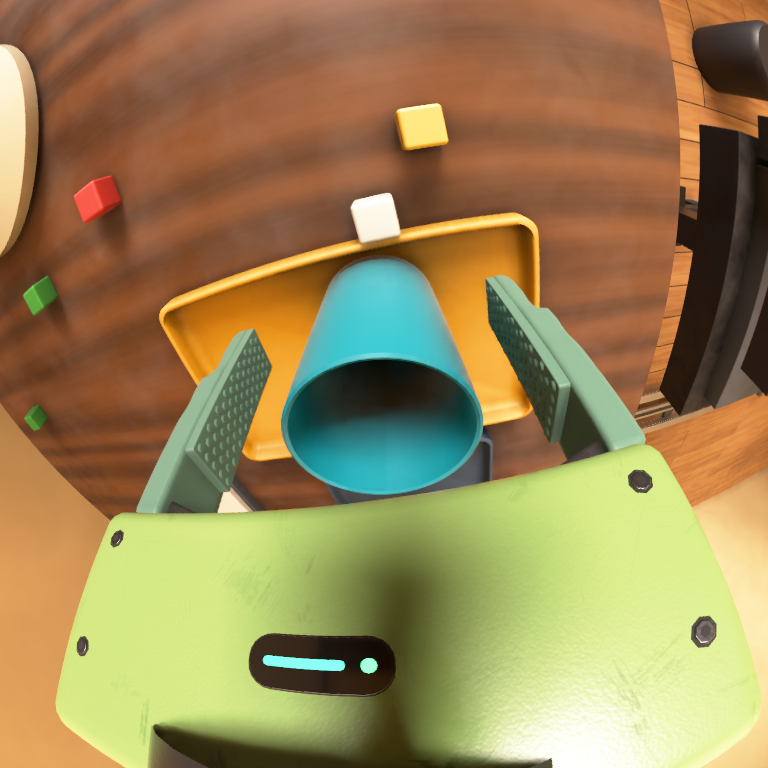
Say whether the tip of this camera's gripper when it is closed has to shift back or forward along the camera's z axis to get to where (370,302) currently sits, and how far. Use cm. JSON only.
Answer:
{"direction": "back", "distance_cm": 2.3}

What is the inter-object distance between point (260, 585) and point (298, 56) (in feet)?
0.646

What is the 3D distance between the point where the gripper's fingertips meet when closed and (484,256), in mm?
80

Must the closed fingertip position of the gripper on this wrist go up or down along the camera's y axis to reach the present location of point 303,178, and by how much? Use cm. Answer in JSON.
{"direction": "up", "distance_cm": 7.7}

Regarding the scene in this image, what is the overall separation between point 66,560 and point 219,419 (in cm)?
88.3

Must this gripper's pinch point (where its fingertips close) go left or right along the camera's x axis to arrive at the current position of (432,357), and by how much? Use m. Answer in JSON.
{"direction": "right", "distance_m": 0.019}

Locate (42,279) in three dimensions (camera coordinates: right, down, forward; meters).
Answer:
(-0.250, -0.076, 0.156)

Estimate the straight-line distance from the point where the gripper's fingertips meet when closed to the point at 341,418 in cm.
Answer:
4.6

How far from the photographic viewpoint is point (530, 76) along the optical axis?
0.112 metres

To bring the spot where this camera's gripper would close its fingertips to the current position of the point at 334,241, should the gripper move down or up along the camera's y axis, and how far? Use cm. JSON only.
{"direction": "up", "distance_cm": 5.0}

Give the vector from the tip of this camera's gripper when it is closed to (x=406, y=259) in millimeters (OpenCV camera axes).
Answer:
(18, -40, 31)

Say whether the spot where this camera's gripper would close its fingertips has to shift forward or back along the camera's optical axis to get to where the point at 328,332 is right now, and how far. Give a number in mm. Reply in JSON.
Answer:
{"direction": "back", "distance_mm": 31}

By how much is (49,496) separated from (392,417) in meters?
0.876

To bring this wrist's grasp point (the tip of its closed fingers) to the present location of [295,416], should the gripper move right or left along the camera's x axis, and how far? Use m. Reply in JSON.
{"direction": "left", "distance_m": 0.026}

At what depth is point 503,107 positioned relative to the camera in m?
0.125

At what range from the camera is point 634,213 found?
0.504 feet

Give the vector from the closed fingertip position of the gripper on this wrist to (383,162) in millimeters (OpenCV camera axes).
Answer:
(5, -83, 2)

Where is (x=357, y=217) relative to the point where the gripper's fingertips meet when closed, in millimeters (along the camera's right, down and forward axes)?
(-7, -51, 2)

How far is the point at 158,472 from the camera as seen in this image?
0.082m

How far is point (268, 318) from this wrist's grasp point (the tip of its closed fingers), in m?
0.082
